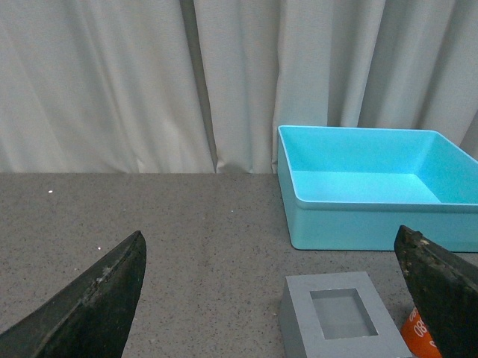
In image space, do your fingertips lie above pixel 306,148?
No.
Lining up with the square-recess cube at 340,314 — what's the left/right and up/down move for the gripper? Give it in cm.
Right by 9.1 centimeters, then down by 19.2 centimeters.
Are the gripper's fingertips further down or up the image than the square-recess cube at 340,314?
Up.
